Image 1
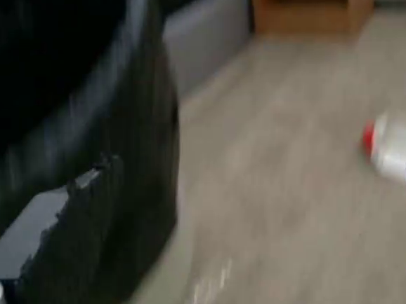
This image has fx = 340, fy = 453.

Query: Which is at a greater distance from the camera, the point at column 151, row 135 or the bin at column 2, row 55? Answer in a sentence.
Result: Of the two, the point at column 151, row 135 and the bin at column 2, row 55, the farther is the bin at column 2, row 55.
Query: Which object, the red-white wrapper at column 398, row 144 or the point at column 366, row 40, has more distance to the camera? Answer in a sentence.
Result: Between the red-white wrapper at column 398, row 144 and the point at column 366, row 40, the greater distance from the camera belongs to the point at column 366, row 40.
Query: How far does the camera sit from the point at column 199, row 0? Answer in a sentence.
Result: The point at column 199, row 0 lies at roughly 1198 mm from the camera.
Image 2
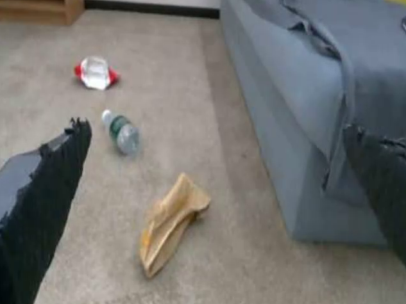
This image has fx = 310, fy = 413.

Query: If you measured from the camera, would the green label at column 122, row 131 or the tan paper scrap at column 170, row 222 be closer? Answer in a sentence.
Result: Depth-wise, of the green label at column 122, row 131 and the tan paper scrap at column 170, row 222, the nearer is the tan paper scrap.
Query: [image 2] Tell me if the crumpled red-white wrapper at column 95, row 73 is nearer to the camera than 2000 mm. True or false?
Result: True.
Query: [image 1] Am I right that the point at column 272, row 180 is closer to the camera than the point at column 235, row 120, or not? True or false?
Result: True.
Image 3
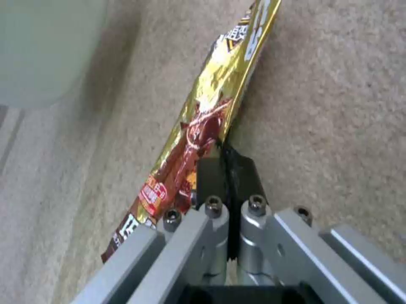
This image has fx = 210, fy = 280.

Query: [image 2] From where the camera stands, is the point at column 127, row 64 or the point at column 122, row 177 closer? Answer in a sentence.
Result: The point at column 127, row 64 and the point at column 122, row 177 differ in depth, and the closer of them is the point at column 122, row 177.
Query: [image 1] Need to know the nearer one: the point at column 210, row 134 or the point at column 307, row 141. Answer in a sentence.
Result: In the depth comparison of the point at column 210, row 134 and the point at column 307, row 141, the closer one is the point at column 307, row 141.
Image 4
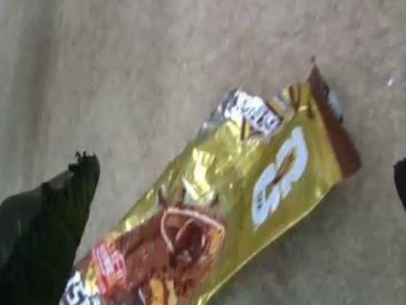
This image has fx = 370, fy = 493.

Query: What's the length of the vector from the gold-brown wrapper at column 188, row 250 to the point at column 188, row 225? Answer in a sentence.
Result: Taking depth into account, the gold-brown wrapper at column 188, row 250 and the point at column 188, row 225 are 10 mm apart.
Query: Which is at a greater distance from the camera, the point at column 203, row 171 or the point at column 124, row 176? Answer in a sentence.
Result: In terms of distance to the camera, between the point at column 203, row 171 and the point at column 124, row 176 the larger belongs to the point at column 124, row 176.
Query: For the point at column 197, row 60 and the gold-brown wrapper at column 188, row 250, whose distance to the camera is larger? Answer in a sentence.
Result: Of the point at column 197, row 60 and the gold-brown wrapper at column 188, row 250, the more remote from the camera is the point at column 197, row 60.
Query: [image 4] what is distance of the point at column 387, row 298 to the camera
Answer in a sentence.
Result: From the lens, the point at column 387, row 298 is about 140 mm away.
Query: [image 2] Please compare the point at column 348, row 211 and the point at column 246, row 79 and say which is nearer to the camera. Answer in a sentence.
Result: From the camera's viewpoint, the closer of the point at column 348, row 211 and the point at column 246, row 79 is the point at column 348, row 211.
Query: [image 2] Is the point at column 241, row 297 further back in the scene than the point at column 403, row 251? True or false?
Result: True.
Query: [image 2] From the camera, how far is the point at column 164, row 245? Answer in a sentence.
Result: The point at column 164, row 245 is at a depth of 595 mm.
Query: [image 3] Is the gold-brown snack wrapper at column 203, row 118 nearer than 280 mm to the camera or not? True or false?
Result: True.
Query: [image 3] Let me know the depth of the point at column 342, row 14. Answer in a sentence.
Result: Looking through the camera, the point at column 342, row 14 is about 140 mm away.
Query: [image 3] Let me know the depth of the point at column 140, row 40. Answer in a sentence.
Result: The depth of the point at column 140, row 40 is 273 mm.
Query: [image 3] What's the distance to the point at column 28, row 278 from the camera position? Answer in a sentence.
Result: The camera is separated from the point at column 28, row 278 by 280 mm.
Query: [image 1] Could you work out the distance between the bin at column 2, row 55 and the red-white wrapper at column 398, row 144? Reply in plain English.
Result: Straight-line distance, the bin at column 2, row 55 to the red-white wrapper at column 398, row 144: 664 mm.
